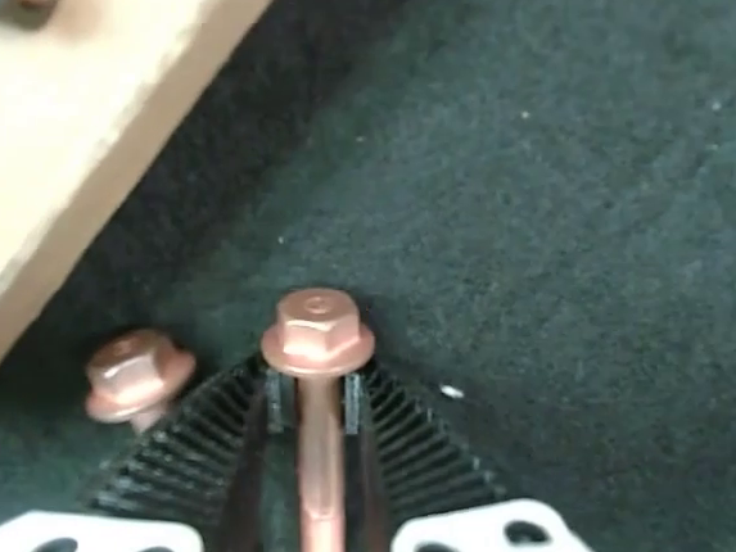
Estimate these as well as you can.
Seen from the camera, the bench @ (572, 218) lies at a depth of 4.7 inches.
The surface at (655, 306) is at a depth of 5.0 inches.
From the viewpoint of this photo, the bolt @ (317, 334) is 4.2 inches away.
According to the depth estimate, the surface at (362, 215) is 4.7 inches from the camera.
